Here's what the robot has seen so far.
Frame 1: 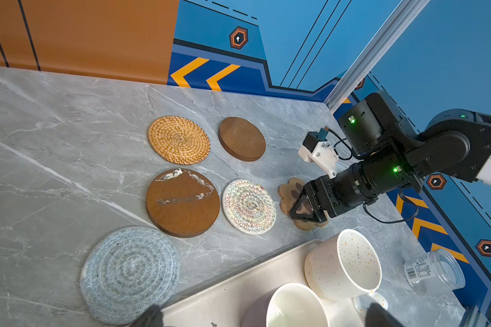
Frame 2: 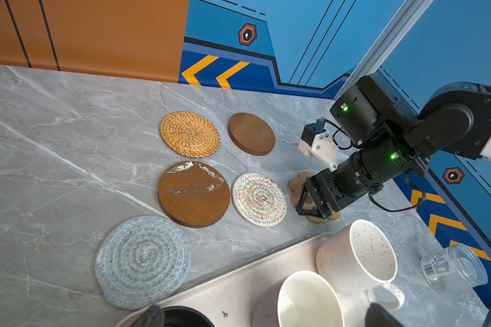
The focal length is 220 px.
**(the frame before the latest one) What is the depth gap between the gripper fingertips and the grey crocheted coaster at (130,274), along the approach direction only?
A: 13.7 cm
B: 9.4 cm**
A

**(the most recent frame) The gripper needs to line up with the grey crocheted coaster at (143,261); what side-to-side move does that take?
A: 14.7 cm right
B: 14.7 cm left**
B

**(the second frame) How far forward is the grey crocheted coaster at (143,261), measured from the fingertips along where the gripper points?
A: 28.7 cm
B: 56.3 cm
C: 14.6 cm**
C

